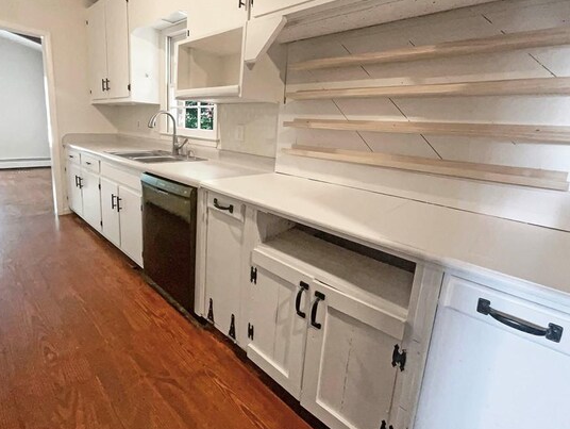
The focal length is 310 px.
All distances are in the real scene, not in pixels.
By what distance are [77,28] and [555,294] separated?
461cm

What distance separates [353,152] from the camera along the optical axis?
157 cm

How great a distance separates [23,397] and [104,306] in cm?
69

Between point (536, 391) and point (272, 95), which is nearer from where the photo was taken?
point (536, 391)

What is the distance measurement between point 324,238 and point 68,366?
4.49 ft

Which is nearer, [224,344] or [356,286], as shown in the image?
[356,286]

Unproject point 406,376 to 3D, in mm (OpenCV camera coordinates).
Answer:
(358, 477, 991)

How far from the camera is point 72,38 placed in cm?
337

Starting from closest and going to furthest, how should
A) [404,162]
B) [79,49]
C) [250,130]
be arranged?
[404,162] < [250,130] < [79,49]

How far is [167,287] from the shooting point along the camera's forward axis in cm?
198

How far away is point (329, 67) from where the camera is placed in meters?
1.59

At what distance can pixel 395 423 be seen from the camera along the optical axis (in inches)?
41.1

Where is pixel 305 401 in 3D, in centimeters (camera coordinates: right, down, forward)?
(8, 74, 131)

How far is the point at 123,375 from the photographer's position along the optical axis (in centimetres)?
147

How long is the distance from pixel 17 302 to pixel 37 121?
6.25m

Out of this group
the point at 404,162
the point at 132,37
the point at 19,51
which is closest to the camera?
the point at 404,162

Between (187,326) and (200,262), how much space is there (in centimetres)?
43

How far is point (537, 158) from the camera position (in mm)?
1149

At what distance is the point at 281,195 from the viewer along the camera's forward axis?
1.40 meters

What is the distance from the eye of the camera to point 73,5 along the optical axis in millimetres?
3298

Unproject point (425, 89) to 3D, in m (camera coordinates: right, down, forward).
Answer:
(0.56, -0.50, 1.29)

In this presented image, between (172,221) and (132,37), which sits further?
(132,37)

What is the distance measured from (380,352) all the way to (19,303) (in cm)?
215
